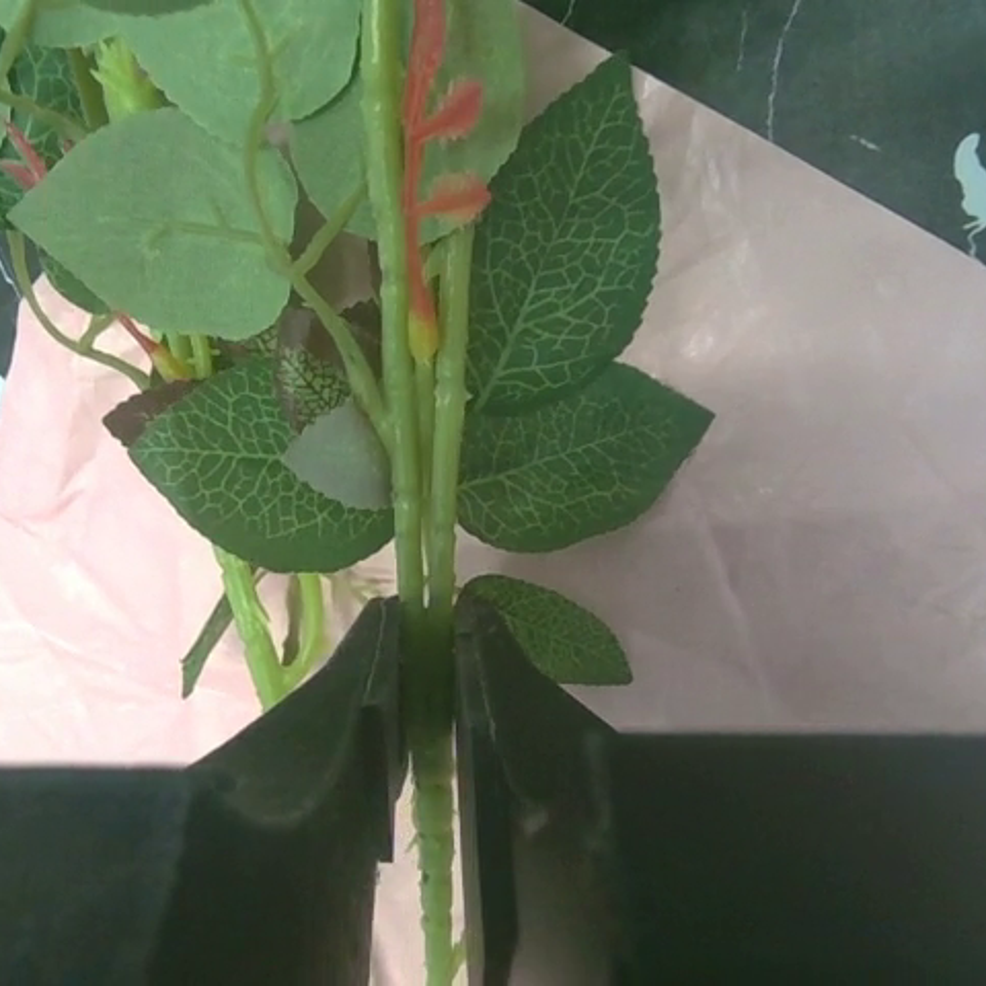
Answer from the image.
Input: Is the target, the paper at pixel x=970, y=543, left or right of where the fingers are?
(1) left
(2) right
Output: (2)
